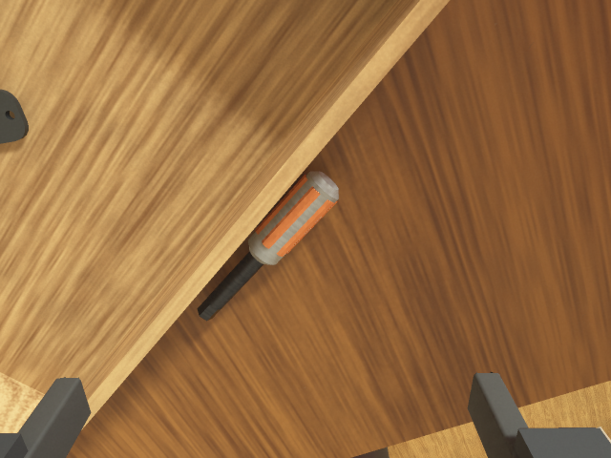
Quick one: depth of the surface at (219, 289)? In centimeters, please. Format: JSON
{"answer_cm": 21.9}
How far is the surface at (595, 60) from me, looking through this camera? In centimeters, please. Format: JSON
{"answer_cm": 18.6}
How far apart, point to point, are the surface at (18, 85) and the surface at (219, 289)? In centimeters, please. Format: JSON
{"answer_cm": 12.6}
depth check: the surface at (493, 279) vs the screwdriver at (277, 236), which is farther
Format: JSON
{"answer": "surface at (493, 279)"}
What's the as-the-crow-flies distance from the screwdriver at (277, 236) to the surface at (509, 120)? In centimeters, please. Format: JSON
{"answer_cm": 11.8}
